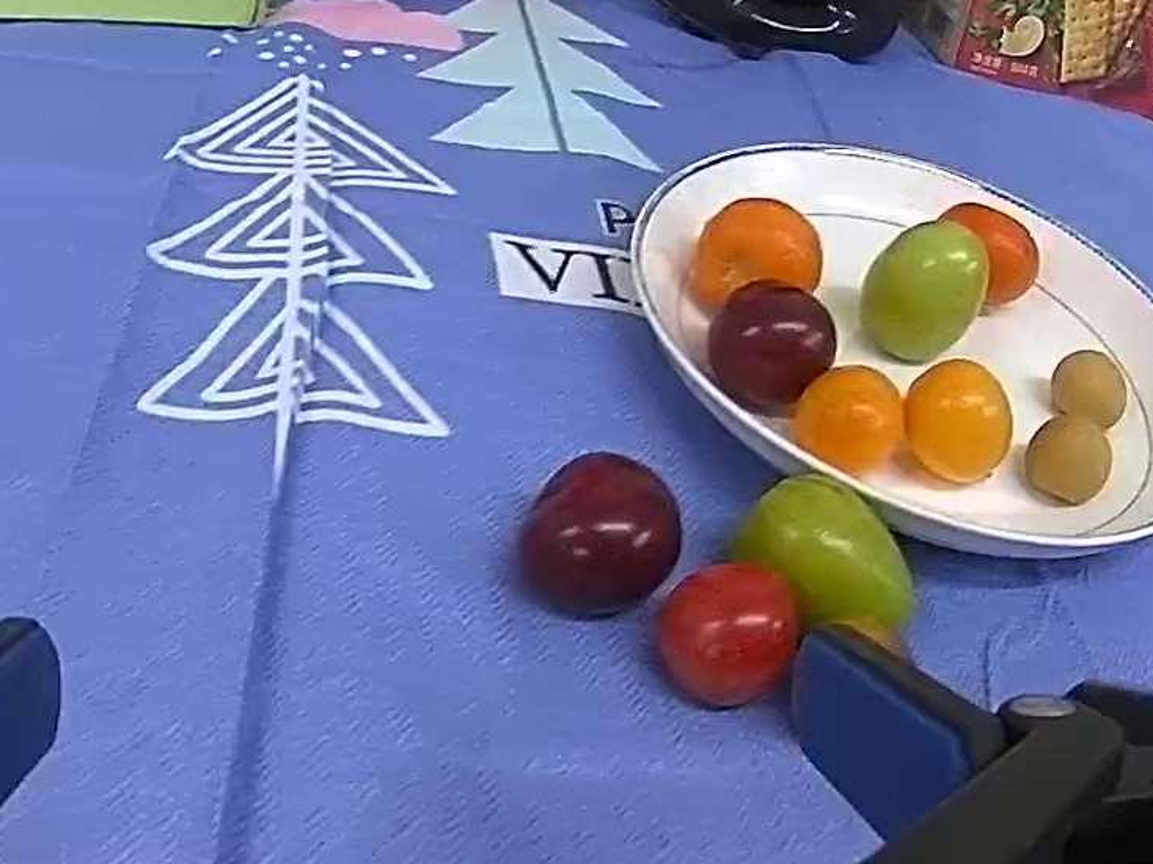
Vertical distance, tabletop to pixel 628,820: 0 millimetres
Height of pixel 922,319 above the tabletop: 19 millimetres
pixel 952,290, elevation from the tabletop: 30 millimetres
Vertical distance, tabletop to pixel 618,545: 17 millimetres
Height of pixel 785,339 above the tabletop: 23 millimetres
